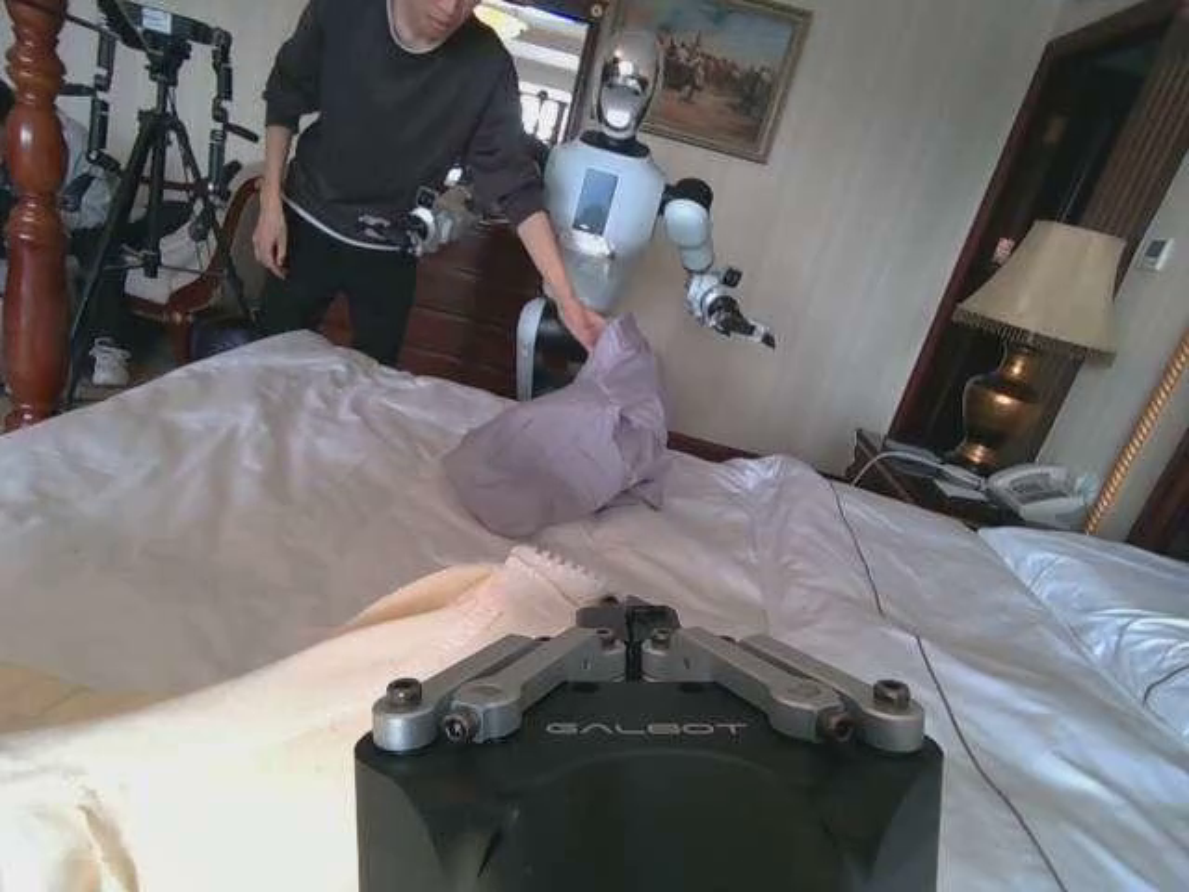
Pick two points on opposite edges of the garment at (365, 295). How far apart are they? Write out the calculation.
Physical size ≈ 30.5 cm
Edge pixels: (289, 275), (409, 307)
Size in pixels = √((409 - 289)² + (307 - 275)²) = 124 px
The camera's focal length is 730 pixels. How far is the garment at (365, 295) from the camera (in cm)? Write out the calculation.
Distance from the camera = focal length · physical size / size in pixels = 730 · 30.5 / 124 = 179.6 cm
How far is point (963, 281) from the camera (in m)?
3.194
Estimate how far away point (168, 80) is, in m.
1.810
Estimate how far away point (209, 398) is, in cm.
120.8
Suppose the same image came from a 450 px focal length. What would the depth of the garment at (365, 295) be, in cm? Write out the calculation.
Distance from the camera = focal length · physical size / size in pixels = 450 · 30.5 / 124 = 110.7 cm
